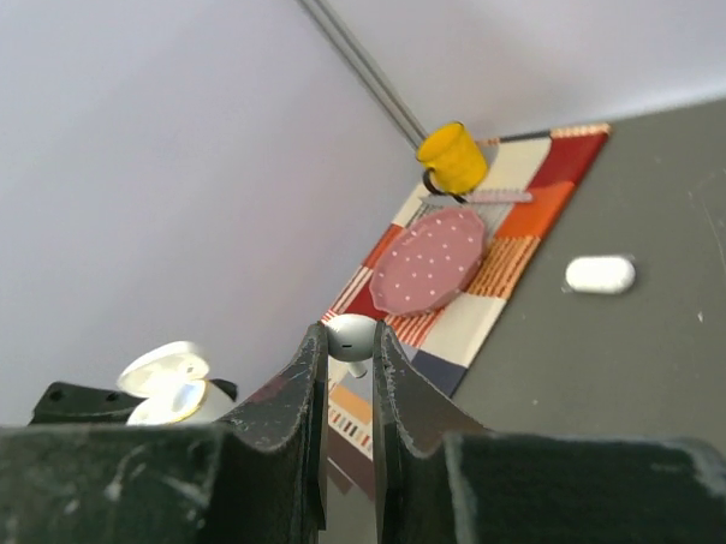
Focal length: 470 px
### In this photo, does point 456,231 lie less than 300 mm from the point the shot was taken from?
no

### If I'm looking through this camera, how far away is point 200,324 (millimeters)?
roughly 713 mm

### Is the separation between point 237,169 and the camera under 300 mm?
no

### Let me check the distance from point 424,263 to point 237,169. Give it in millimeters.
roughly 325 mm

